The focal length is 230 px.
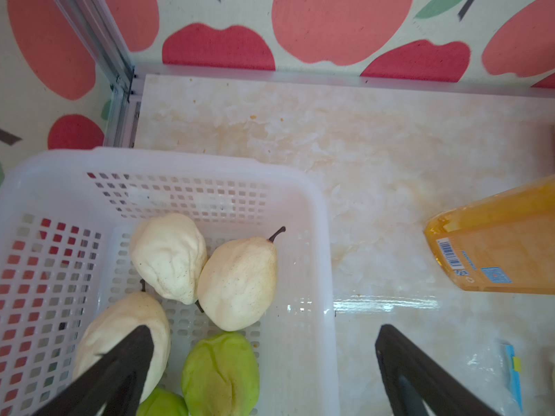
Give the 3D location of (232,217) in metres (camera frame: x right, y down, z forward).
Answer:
(-0.052, 0.010, 0.265)

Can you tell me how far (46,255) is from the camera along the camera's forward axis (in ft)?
0.646

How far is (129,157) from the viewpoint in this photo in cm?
19.1

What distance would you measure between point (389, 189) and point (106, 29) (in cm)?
44.6

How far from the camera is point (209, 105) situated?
0.338 meters

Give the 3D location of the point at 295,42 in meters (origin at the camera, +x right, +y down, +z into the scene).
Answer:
(0.026, -0.235, 0.350)

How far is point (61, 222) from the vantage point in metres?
0.211

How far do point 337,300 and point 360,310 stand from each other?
1.18 inches

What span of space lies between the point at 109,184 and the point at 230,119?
18.3 centimetres

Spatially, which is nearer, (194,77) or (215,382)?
(215,382)

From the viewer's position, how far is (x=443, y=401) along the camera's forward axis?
0.214ft

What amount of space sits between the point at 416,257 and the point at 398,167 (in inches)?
4.84

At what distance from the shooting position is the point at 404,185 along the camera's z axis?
345 mm

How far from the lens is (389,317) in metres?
0.292

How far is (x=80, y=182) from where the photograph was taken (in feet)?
0.669

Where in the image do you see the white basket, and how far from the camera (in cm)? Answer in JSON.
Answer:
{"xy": [320, 252], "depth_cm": 19.5}

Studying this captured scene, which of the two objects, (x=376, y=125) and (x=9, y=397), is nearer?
(x=9, y=397)

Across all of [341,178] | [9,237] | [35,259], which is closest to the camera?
[9,237]
